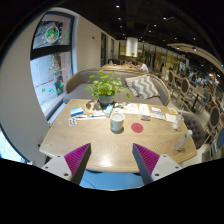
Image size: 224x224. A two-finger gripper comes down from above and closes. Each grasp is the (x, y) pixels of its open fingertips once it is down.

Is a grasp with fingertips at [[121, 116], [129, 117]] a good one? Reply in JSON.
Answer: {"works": false, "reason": "finger_hits_object"}

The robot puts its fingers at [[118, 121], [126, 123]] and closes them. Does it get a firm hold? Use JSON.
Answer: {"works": true}

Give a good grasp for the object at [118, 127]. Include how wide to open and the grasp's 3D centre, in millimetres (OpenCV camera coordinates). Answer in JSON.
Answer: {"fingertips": [[109, 120], [124, 122]], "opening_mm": 90, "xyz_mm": [28, 61, 530]}

